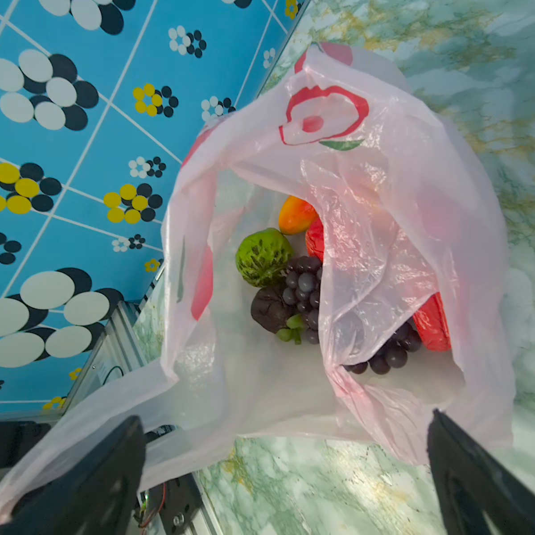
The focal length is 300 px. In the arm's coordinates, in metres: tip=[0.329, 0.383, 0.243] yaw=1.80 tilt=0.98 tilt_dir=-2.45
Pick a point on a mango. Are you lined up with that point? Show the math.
Mango: pixel (295, 214)
Spot straight below the gripper: (421, 398)
Error right in the image ≈ -0.102 m
Error up in the image ≈ 0.191 m
Image right, in the arm's axes = (cos(yaw), sin(yaw)) = (cos(1.80), sin(1.80)) = (-0.227, 0.974)
Image up, in the arm's axes = (-sin(yaw), cos(yaw)) = (-0.974, -0.227)
Move = error right × image right + error up × image up = -0.102 × (-0.227, 0.974) + 0.191 × (-0.974, -0.227) = (-0.163, -0.143) m
Target = tip + move = (0.329, 0.383) + (-0.163, -0.143) = (0.166, 0.240) m
Distance to move = √((-0.163)² + (-0.143)²) = 0.217 m
Lined up (within 0.02 m)? 0.217 ≥ 0.02, so no
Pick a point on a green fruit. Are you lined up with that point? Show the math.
Green fruit: pixel (263, 257)
Spot straight below the gripper: (421, 398)
Error right in the image ≈ -0.138 m
Error up in the image ≈ 0.143 m
Image right, in the arm's axes = (cos(yaw), sin(yaw)) = (cos(1.80), sin(1.80)) = (-0.227, 0.974)
Image up, in the arm's axes = (-sin(yaw), cos(yaw)) = (-0.974, -0.227)
Move = error right × image right + error up × image up = -0.138 × (-0.227, 0.974) + 0.143 × (-0.974, -0.227) = (-0.108, -0.167) m
Target = tip + move = (0.329, 0.383) + (-0.108, -0.167) = (0.221, 0.216) m
Distance to move = √((-0.108)² + (-0.167)²) = 0.199 m
Lined up (within 0.02 m)? 0.199 ≥ 0.02, so no
